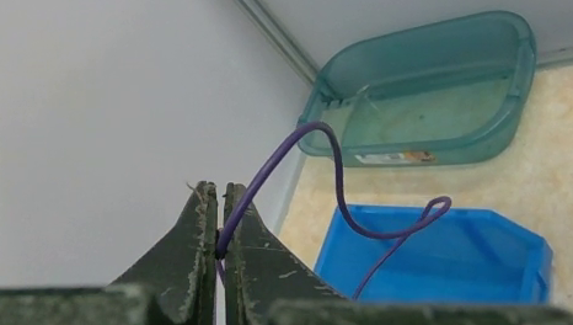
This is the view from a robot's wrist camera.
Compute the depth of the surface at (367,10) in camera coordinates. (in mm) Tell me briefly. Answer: The camera is separated from the surface at (367,10) by 904 mm.
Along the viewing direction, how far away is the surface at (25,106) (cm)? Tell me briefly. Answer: From the viewpoint of this photo, the surface at (25,106) is 63.3 cm away.
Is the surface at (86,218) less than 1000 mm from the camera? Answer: yep
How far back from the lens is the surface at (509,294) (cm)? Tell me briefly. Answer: Measured from the camera, the surface at (509,294) is 65.3 cm away.
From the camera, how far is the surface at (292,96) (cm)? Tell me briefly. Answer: The surface at (292,96) appears at a camera distance of 104.7 cm.
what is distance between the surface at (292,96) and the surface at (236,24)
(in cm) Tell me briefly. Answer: Taking depth into account, the surface at (292,96) and the surface at (236,24) are 18.8 cm apart.
